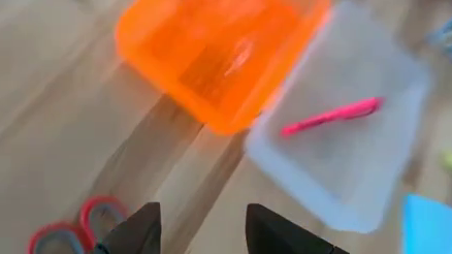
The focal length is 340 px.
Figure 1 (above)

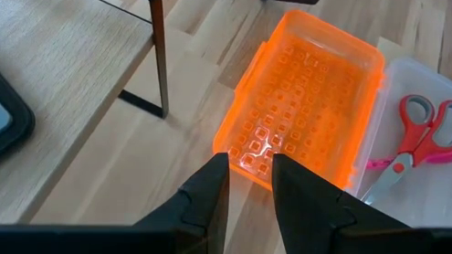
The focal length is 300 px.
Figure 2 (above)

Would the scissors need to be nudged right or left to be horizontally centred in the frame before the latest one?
right

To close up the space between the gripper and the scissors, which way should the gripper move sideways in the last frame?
right

